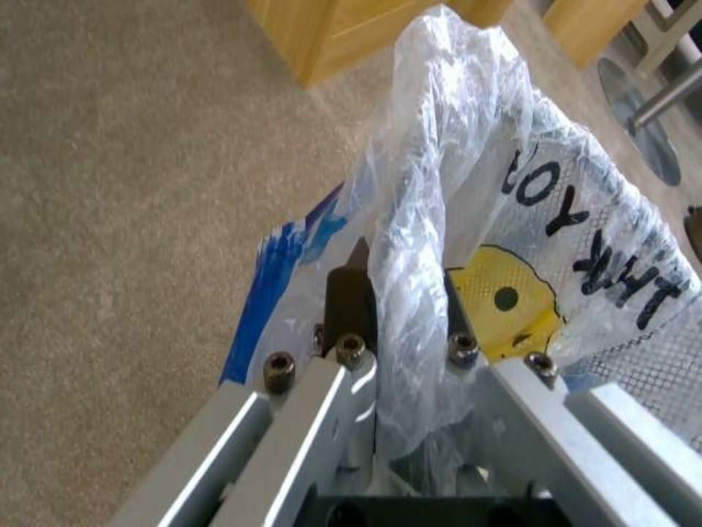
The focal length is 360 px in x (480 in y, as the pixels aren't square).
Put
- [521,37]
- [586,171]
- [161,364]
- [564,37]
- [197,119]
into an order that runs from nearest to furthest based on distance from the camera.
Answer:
[586,171] < [161,364] < [197,119] < [521,37] < [564,37]

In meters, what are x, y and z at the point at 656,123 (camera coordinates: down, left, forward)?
(-0.505, -1.501, 1.743)

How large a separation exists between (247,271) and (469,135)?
15.21 inches

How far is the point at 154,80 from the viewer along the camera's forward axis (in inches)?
20.27

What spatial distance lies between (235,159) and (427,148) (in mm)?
467

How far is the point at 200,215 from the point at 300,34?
29.2 cm

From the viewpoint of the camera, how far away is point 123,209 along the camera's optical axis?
43.6 cm

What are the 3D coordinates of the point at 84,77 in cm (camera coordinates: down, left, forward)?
(-18.0, 34.8, 46.8)

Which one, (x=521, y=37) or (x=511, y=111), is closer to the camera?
(x=511, y=111)

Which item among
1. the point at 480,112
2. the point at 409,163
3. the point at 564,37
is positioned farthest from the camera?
the point at 564,37

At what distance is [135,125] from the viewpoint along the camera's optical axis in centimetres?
48.0

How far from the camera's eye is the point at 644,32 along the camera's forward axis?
6.213 ft

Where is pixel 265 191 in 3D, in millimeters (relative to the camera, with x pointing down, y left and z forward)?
(-79, 127, 538)

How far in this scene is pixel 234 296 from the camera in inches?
18.17

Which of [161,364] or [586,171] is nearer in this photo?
[586,171]

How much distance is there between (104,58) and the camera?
490 mm

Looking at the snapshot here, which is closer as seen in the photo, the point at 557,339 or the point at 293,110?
the point at 557,339

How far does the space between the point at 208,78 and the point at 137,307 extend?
0.295 m

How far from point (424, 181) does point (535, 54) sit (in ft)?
4.681

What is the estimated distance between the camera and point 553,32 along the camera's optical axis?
1.435 m

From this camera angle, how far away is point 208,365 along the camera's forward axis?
420mm

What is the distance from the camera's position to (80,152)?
43.6 cm

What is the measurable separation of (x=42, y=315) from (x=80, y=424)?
94mm
